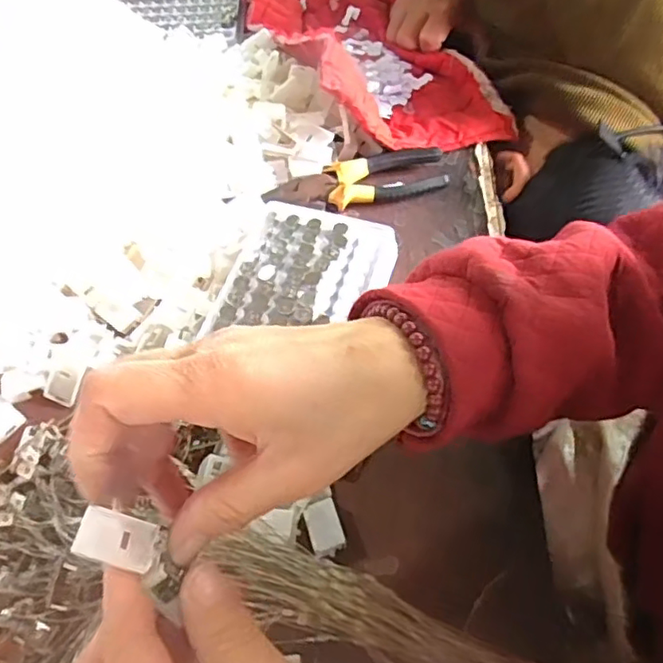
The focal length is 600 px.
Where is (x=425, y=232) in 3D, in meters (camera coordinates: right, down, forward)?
(0.072, -0.076, 0.444)

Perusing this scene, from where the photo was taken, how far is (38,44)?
447 millimetres

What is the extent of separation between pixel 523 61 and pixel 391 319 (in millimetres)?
352

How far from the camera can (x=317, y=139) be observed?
454mm

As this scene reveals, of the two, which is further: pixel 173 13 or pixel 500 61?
pixel 173 13

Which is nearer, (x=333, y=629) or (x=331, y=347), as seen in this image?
(x=331, y=347)

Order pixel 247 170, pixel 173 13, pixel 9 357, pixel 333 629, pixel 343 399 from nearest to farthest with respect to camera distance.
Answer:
pixel 343 399, pixel 333 629, pixel 9 357, pixel 247 170, pixel 173 13

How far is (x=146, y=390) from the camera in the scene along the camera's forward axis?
21.2 cm

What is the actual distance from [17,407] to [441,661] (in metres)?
0.286

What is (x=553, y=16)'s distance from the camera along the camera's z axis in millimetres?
436

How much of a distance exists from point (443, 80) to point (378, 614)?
0.429 m

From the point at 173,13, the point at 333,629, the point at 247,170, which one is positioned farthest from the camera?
the point at 173,13

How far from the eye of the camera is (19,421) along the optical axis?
1.291 feet

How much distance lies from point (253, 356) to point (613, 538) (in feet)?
1.101

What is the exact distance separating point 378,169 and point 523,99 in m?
0.160

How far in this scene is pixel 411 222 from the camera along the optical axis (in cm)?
45.0

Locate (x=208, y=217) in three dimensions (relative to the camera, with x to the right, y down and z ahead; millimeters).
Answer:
(-89, -85, 440)

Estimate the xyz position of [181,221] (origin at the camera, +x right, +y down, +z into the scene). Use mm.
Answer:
(-108, -82, 439)

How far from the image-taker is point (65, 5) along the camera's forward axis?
18.16 inches

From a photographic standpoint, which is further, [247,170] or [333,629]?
[247,170]

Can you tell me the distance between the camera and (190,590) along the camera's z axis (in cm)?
23.0

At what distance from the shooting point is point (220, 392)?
0.211m

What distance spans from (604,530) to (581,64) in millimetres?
358
